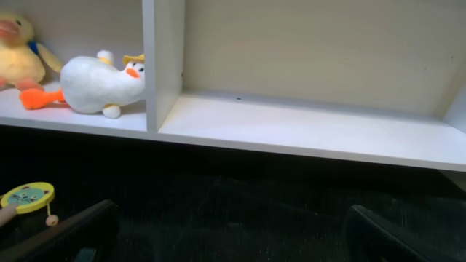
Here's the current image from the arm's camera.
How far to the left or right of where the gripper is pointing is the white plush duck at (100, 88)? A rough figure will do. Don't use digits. Seventeen centimetres to the left.
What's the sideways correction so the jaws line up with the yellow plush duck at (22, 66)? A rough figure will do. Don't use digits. Thirty-one centimetres to the left.
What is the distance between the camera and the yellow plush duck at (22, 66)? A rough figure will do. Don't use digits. Thirty-five centimetres.
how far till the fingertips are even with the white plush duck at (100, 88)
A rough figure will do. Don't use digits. Twenty-two centimetres.
